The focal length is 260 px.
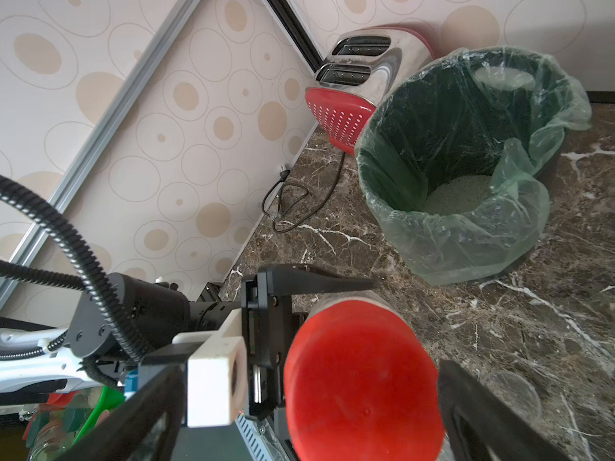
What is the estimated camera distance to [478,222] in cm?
21.5

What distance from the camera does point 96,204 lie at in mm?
592

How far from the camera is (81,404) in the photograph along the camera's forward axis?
73.6 centimetres

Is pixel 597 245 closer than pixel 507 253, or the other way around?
pixel 507 253

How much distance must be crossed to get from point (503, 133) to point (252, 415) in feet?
1.385

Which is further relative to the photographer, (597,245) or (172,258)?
(172,258)

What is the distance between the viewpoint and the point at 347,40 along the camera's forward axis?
53.9cm

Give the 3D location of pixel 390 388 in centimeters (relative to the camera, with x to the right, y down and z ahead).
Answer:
(3.2, 5.7, 10.0)

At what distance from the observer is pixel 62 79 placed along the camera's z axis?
1.603 feet

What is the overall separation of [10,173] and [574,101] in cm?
82.5

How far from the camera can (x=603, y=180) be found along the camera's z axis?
0.370m

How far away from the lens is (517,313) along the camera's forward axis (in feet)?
1.221

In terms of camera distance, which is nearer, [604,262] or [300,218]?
[604,262]

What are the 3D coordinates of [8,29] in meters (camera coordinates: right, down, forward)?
(-0.493, -0.310, 0.430)

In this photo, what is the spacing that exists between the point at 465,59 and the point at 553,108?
0.104m

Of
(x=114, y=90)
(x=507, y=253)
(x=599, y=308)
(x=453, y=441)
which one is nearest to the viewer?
(x=453, y=441)

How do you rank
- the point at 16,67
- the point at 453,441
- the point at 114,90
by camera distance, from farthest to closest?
the point at 114,90 > the point at 16,67 > the point at 453,441

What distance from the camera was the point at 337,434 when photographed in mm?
101

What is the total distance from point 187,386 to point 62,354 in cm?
24.8

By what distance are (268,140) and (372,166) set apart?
55.1cm

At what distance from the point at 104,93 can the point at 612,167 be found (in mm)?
895

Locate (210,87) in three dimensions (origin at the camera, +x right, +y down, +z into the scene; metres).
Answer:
(-0.246, -0.338, 0.655)

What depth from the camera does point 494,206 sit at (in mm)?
211
